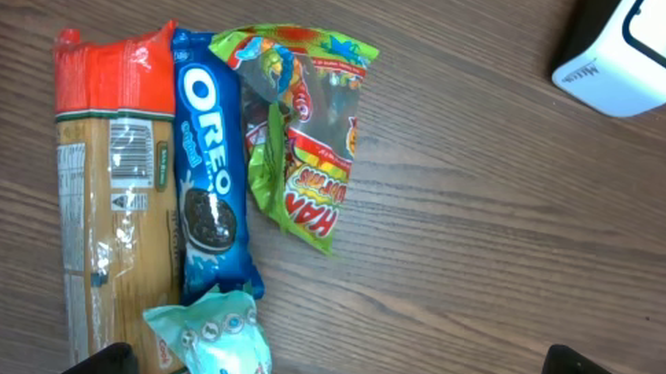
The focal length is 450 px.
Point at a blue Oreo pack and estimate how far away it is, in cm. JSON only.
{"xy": [209, 160], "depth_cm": 30.4}
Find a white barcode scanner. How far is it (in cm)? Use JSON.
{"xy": [659, 10], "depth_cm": 34.2}
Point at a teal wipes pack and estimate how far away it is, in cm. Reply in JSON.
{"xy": [212, 334], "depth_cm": 29.4}
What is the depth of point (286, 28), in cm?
30.3
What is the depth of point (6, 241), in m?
0.311
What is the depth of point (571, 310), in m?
0.412
